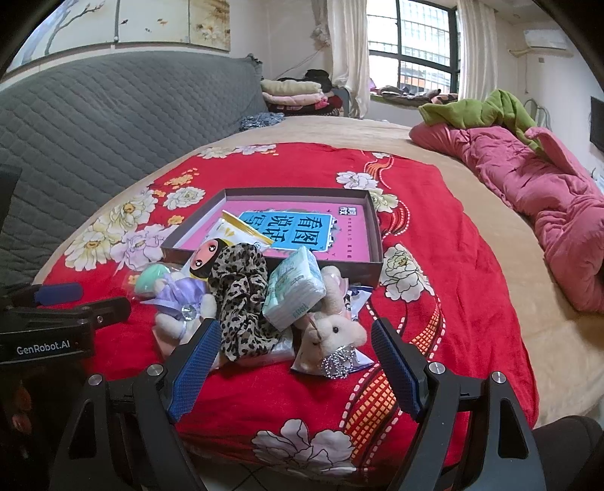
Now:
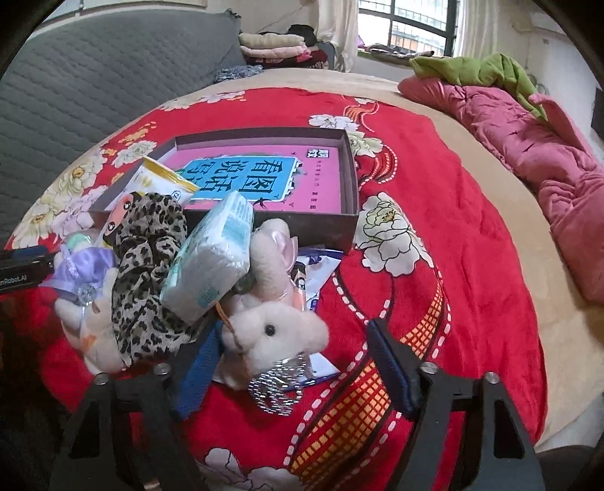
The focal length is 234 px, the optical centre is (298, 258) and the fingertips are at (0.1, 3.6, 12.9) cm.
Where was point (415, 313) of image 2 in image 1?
[421, 324]
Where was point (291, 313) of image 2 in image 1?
[346, 321]
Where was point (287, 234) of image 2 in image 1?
[340, 276]
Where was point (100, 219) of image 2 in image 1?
[171, 254]
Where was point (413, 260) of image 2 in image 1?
[419, 290]
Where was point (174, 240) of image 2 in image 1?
[262, 277]
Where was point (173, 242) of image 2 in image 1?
[262, 278]
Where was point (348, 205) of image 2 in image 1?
[375, 255]
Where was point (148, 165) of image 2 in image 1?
[227, 219]
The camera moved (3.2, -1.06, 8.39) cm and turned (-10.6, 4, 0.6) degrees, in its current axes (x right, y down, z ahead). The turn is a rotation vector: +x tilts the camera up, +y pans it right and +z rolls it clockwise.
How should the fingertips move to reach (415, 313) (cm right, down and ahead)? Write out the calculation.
Same point in image 1: (421, 324)
Lens distortion: too large to triangulate
Depth by eye ~ 13.8 cm
Right of the camera ~ 7.8 cm
Down from the camera ~ 3.6 cm
Offset = (right, down, depth) - fingertips = (7.8, 3.6, 13.8) - (0.1, 3.6, 12.9) = (7.7, 0.0, 0.9) cm
Between the fingers? no
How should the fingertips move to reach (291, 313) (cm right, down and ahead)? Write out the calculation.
Same point in image 1: (346, 321)
Lens distortion: too large to triangulate
Depth by eye ~ 10.9 cm
Right of the camera = (x - centre x) * depth / focal length = (291 - 298) * 10.9 / 234 = -0.3 cm
Down from the camera = (y - centre y) * depth / focal length = (313 - 258) * 10.9 / 234 = 2.6 cm
Offset = (right, down, depth) - fingertips = (-0.3, 2.6, 10.9) - (0.1, 3.6, 12.9) = (-0.4, -1.0, -2.0) cm
Between the fingers? maybe
